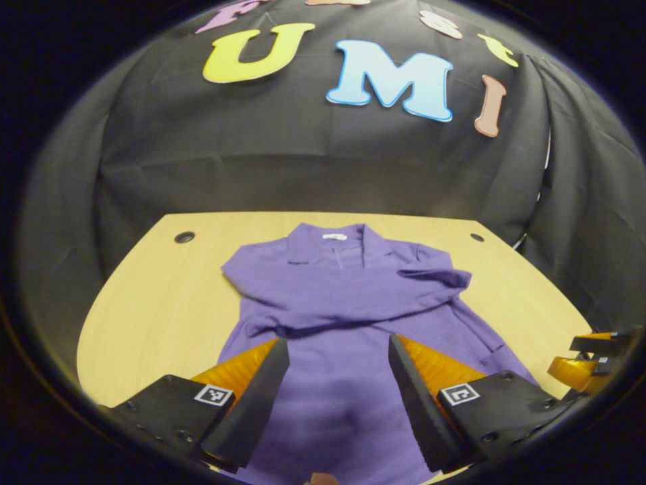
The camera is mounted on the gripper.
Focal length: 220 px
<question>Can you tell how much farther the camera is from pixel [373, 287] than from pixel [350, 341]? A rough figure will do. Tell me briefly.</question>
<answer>The gap is 3 inches.</answer>
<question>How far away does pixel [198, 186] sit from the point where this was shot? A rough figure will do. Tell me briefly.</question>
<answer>Looks like 24 inches.</answer>
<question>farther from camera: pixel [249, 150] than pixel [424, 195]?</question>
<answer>no</answer>
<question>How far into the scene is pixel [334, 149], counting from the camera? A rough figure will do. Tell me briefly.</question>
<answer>Roughly 23 inches from the viewpoint.</answer>
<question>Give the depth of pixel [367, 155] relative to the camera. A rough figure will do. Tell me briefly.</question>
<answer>Roughly 23 inches from the viewpoint.</answer>
